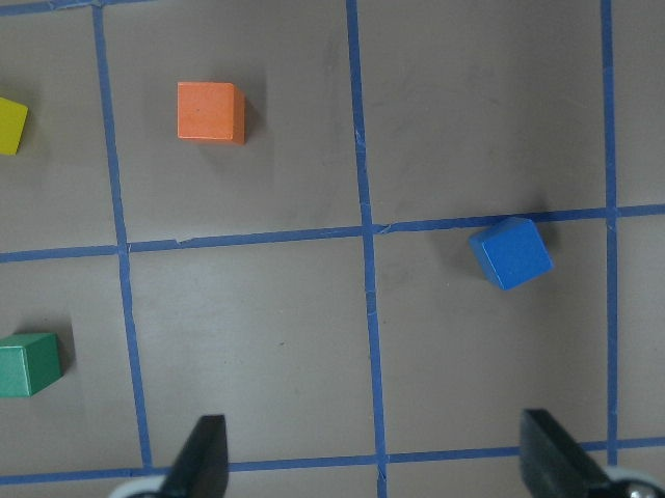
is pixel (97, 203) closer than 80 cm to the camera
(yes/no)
yes
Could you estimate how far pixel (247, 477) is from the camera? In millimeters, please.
Depth: 509 mm.
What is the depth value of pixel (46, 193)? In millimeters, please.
About 481 mm from the camera.
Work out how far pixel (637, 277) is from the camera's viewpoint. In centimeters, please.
47.7 cm.
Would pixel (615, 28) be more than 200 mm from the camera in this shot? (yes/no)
yes
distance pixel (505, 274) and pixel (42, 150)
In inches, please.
About 18.2 in, straight-line.
